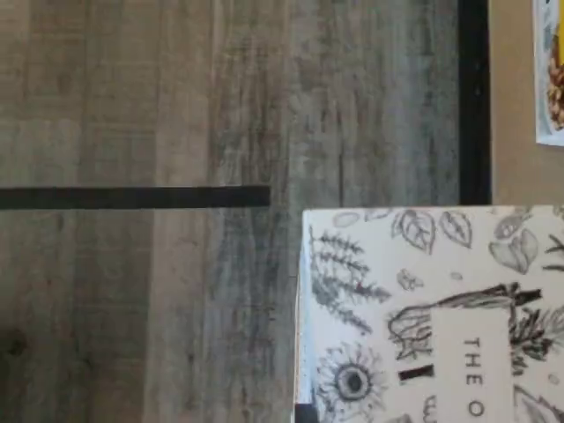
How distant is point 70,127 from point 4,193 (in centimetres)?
8.0

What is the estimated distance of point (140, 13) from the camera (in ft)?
1.60

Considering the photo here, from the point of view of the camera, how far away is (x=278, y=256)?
46.3 cm

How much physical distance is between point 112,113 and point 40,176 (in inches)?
3.26

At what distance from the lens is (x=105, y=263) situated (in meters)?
0.46

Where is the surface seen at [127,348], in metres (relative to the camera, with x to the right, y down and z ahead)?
(-0.137, 0.107, 0.451)

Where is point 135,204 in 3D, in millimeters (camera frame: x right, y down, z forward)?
(-135, -14, 466)

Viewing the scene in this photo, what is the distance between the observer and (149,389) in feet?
1.47

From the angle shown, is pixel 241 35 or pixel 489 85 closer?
pixel 489 85

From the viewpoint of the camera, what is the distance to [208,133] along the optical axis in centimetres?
47.6

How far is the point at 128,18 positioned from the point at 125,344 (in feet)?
0.96

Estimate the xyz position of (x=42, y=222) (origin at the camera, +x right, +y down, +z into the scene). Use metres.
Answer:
(-0.213, 0.001, 0.463)

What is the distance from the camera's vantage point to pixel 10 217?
0.46m

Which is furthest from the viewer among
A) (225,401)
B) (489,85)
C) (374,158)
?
(374,158)

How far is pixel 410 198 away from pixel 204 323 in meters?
0.21

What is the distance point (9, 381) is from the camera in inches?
17.51

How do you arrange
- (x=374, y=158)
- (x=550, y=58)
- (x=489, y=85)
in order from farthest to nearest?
(x=374, y=158) > (x=489, y=85) > (x=550, y=58)

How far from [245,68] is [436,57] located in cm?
17.5

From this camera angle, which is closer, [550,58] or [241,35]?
[550,58]

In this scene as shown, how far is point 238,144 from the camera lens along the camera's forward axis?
0.47 meters

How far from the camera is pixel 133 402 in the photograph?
0.45 metres

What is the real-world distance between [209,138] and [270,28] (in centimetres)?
11.7
